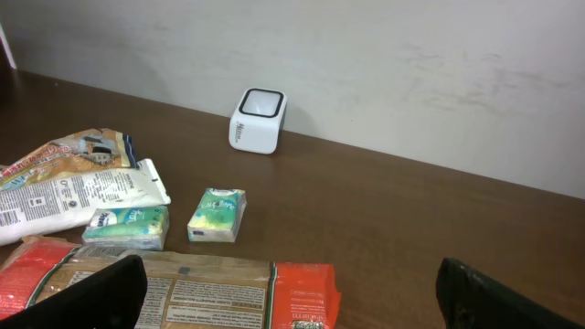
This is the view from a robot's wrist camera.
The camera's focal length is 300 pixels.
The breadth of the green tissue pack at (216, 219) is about 5.5 centimeters.
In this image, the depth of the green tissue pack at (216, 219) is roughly 33.3 centimeters.
